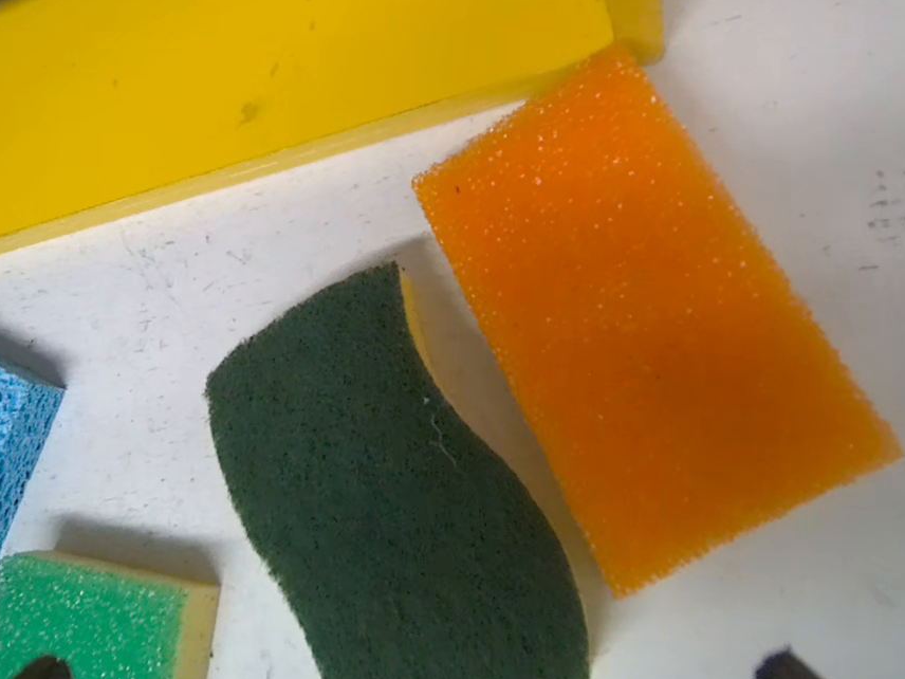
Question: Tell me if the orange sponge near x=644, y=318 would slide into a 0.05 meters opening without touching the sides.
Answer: no

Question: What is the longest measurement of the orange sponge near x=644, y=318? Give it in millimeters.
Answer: 112 millimeters

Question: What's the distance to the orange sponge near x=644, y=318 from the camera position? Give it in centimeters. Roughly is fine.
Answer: 17 centimeters

